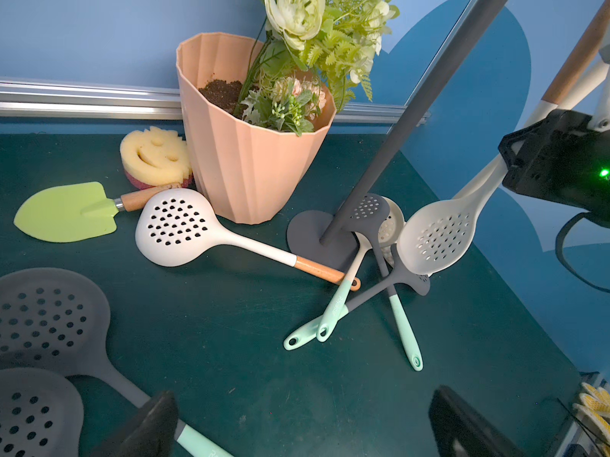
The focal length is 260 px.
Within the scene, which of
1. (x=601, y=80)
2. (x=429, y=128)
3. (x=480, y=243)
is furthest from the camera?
(x=429, y=128)

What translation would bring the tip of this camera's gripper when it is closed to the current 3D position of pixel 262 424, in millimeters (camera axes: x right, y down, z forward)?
(-48, 150, 184)

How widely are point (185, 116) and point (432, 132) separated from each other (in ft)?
2.10

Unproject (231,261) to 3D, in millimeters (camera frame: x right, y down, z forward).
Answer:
(-108, 48, 370)

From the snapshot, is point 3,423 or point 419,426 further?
point 419,426

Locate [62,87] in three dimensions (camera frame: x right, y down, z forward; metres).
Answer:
(-0.300, -0.163, 0.329)

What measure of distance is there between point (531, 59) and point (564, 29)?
0.05 meters

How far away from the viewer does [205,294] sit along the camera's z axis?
0.33 metres

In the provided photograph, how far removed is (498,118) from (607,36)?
0.39 metres

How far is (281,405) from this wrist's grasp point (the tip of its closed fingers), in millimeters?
246

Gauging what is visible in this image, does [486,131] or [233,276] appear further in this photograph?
[486,131]

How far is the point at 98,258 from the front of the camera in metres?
0.31

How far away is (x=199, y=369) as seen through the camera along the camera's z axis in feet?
0.93

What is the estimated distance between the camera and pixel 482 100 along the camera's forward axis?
609 millimetres

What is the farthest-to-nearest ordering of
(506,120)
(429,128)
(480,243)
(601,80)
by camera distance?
1. (429,128)
2. (480,243)
3. (506,120)
4. (601,80)

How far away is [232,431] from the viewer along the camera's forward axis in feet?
0.86

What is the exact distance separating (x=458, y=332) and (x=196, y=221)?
0.47 metres

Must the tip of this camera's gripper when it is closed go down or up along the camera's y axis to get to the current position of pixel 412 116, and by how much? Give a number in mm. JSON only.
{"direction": "up", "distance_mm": 164}

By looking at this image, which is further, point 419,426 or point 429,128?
point 429,128

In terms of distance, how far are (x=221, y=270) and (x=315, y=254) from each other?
15.3cm

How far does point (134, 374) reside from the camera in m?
0.26

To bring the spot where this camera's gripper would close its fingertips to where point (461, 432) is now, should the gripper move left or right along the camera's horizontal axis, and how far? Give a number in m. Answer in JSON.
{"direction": "right", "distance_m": 0.046}

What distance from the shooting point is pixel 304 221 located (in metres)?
0.46

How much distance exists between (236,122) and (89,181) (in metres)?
0.25

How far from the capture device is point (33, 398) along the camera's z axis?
0.21 meters

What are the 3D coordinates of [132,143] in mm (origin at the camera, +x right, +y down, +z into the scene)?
(-245, -111, 372)

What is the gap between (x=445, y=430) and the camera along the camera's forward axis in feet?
0.25
